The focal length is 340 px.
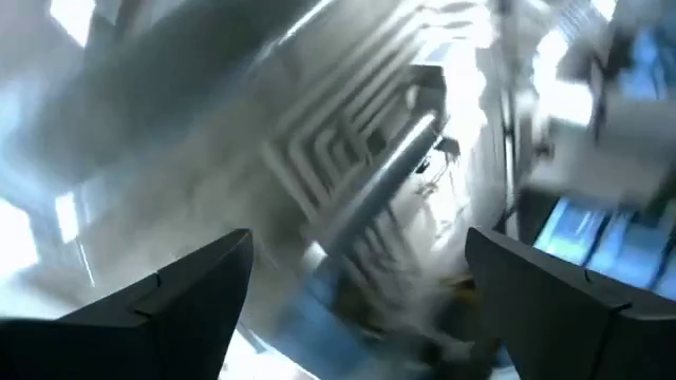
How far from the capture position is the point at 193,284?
0.073 meters

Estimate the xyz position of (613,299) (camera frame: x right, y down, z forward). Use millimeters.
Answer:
(51, 21, 63)

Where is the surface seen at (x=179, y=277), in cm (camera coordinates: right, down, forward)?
(-3.4, 1.9, 7.4)

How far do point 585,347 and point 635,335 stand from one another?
0.012 metres

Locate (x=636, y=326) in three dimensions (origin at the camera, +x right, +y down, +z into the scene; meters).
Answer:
(0.048, 0.022, 0.055)

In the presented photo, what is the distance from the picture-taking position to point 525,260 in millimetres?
82

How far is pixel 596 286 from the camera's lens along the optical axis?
6.7cm

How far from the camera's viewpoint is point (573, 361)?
2.66 inches

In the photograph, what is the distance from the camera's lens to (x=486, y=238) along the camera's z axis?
0.096 metres

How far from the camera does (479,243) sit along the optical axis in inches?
3.95

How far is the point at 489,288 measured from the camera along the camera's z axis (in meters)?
0.095

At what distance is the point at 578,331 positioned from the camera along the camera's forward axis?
66 millimetres

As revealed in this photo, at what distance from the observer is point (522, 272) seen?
8.2cm
